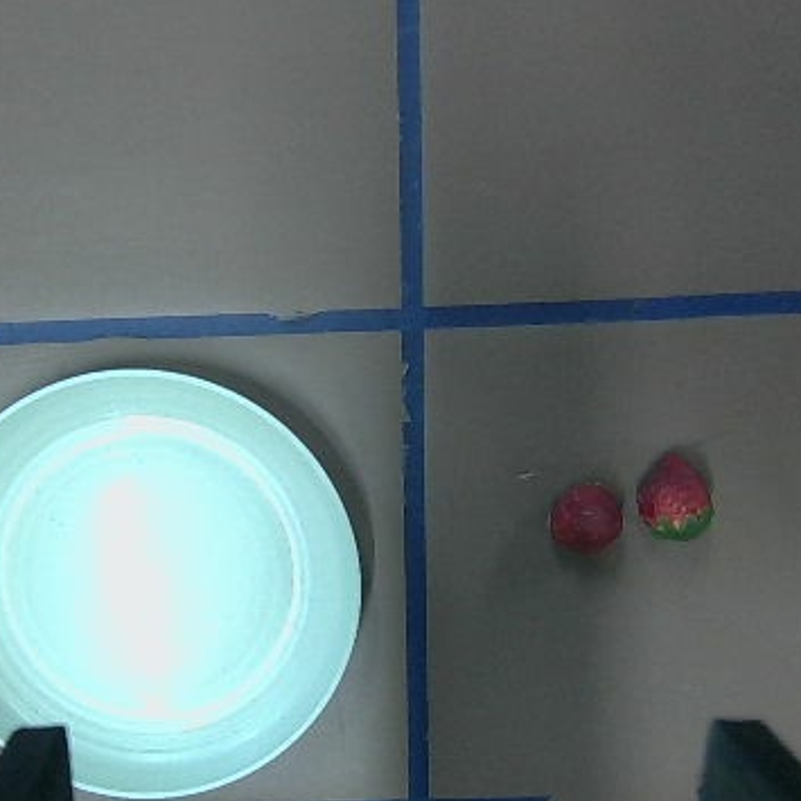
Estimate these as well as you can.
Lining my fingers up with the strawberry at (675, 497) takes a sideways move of fourteen centimetres to the right.
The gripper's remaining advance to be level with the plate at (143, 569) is thirty-two centimetres.
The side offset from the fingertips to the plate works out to ten centimetres to the left.
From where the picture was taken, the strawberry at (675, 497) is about forty-six centimetres away.
